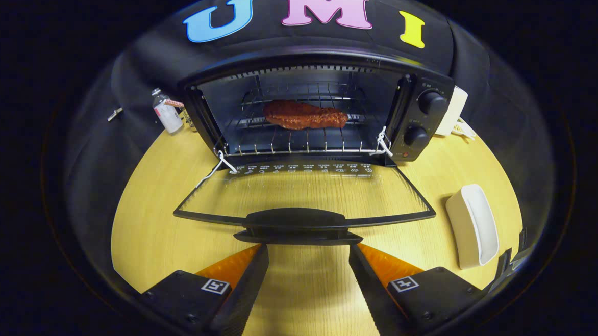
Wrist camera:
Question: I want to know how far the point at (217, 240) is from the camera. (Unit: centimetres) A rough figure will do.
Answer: about 20 centimetres

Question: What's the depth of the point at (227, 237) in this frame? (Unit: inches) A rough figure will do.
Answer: about 8 inches

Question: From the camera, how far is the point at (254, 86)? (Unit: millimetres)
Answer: about 350 millimetres

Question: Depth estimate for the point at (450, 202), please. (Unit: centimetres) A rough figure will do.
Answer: about 18 centimetres

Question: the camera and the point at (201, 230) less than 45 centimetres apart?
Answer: yep

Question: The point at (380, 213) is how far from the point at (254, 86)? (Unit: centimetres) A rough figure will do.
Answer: about 40 centimetres

